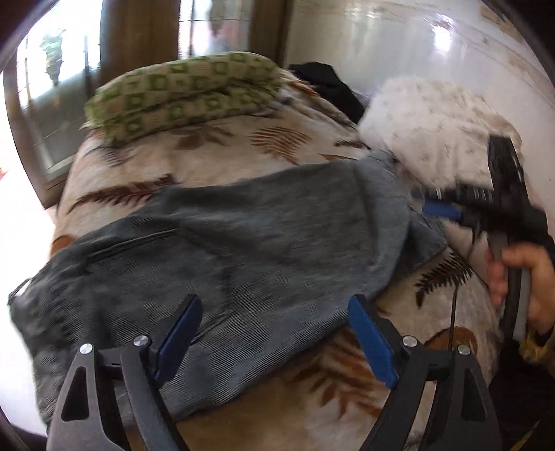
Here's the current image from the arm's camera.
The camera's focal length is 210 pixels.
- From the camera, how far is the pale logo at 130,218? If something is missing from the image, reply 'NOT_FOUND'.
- NOT_FOUND
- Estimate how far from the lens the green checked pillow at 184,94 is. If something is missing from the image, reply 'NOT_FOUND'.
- 0.342m
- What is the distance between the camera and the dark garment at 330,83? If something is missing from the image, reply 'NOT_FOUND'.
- 0.507m
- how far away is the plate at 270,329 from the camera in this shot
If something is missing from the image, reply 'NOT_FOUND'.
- NOT_FOUND
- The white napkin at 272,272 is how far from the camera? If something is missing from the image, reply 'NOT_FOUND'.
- NOT_FOUND
